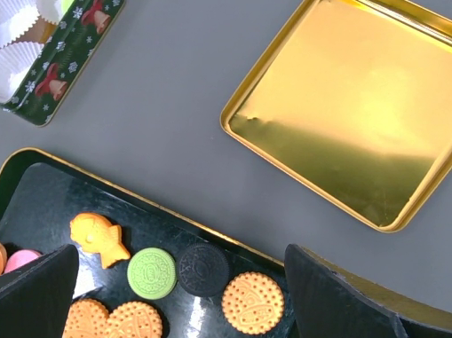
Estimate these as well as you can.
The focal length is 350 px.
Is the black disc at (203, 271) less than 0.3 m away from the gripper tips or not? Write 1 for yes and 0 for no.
1
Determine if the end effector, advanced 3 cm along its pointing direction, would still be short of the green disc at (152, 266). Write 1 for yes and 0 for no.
1
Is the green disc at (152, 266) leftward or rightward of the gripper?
Left.
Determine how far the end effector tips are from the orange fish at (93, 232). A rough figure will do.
7 in.
